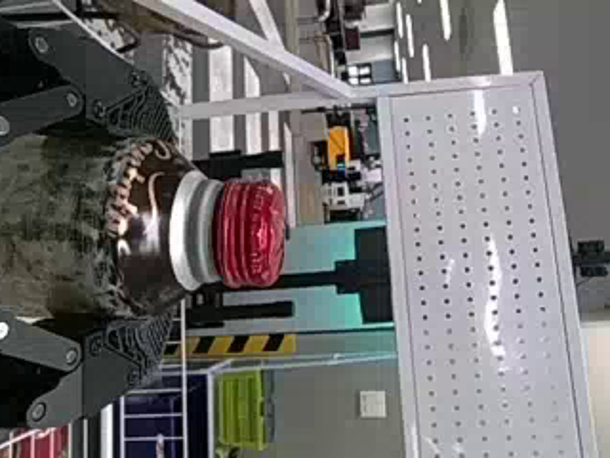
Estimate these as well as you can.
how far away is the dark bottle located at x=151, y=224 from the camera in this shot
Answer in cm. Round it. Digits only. 12
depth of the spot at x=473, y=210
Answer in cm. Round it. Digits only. 44
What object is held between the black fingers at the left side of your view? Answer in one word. Bottle
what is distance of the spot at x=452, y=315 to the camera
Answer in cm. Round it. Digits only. 44
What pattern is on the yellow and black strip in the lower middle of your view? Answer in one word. Stripes
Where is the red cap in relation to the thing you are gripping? The red cap is on the end of the bottle you are gripping.
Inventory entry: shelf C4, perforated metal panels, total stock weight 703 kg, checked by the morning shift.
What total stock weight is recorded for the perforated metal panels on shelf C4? The recorded total stock weight is 703 kg.
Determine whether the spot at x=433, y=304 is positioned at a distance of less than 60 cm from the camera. yes
